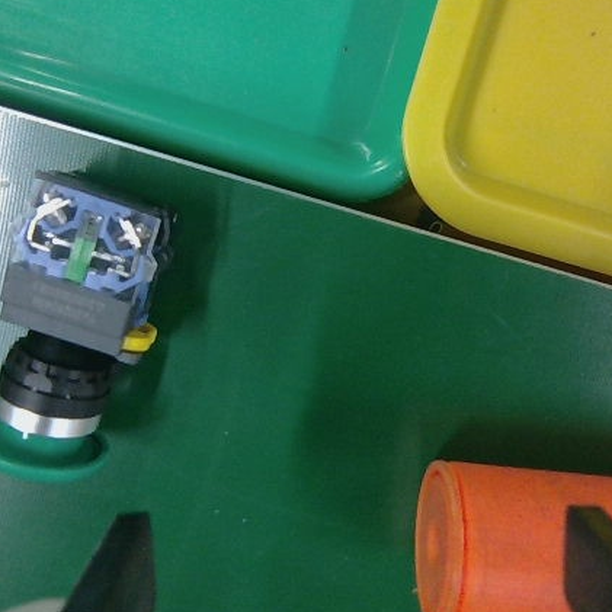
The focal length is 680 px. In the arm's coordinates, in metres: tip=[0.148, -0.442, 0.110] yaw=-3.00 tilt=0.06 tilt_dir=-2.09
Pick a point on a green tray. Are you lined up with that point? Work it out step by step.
Green tray: pixel (258, 54)
Going straight down, the gripper lands at: (337, 459)
Error right in the image ≈ -0.023 m
Error up in the image ≈ 0.138 m
Image right, in the arm's axes = (cos(yaw), sin(yaw)) = (cos(-3.00), sin(-3.00)) = (-0.990, -0.141)
Image up, in the arm's axes = (-sin(yaw), cos(yaw)) = (0.141, -0.990)
Move = error right · image right + error up · image up = -0.023 · (-0.990, -0.141) + 0.138 · (0.141, -0.990) = (0.042, -0.133) m
Goal = tip + move = (0.148, -0.442) + (0.042, -0.133) = (0.190, -0.575) m
Length of the move = √(0.042² + (-0.133)²) = 0.139 m
Lined up (within 0.02 m)? 0.139 ≥ 0.02, so no
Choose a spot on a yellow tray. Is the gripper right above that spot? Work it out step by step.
Yellow tray: pixel (586, 117)
Going straight down, the gripper lands at: (337, 459)
Error right in the image ≈ 0.104 m
Error up in the image ≈ 0.112 m
Image right, in the arm's axes = (cos(yaw), sin(yaw)) = (cos(-3.00), sin(-3.00)) = (-0.990, -0.141)
Image up, in the arm's axes = (-sin(yaw), cos(yaw)) = (0.141, -0.990)
Move = error right · image right + error up · image up = 0.104 · (-0.990, -0.141) + 0.112 · (0.141, -0.990) = (-0.087, -0.126) m
Goal = tip + move = (0.148, -0.442) + (-0.087, -0.126) = (0.061, -0.568) m
Length of the move = √((-0.087)² + (-0.126)²) = 0.153 m
Lined up (within 0.02 m)? 0.153 ≥ 0.02, so no
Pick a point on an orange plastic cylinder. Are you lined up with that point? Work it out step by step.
Orange plastic cylinder: pixel (490, 521)
Going straight down, the gripper lands at: (337, 459)
Error right in the image ≈ 0.036 m
Error up in the image ≈ -0.005 m
Image right, in the arm's axes = (cos(yaw), sin(yaw)) = (cos(-3.00), sin(-3.00)) = (-0.990, -0.141)
Image up, in the arm's axes = (-sin(yaw), cos(yaw)) = (0.141, -0.990)
Move = error right · image right + error up · image up = 0.036 · (-0.990, -0.141) + (-0.005) · (0.141, -0.990) = (-0.036, 0.000) m
Goal = tip + move = (0.148, -0.442) + (-0.036, 0.000) = (0.112, -0.442) m
Length of the move = √((-0.036)² + 0.000²) = 0.036 m
Lined up (within 0.02 m)? 0.036 ≥ 0.02, so no
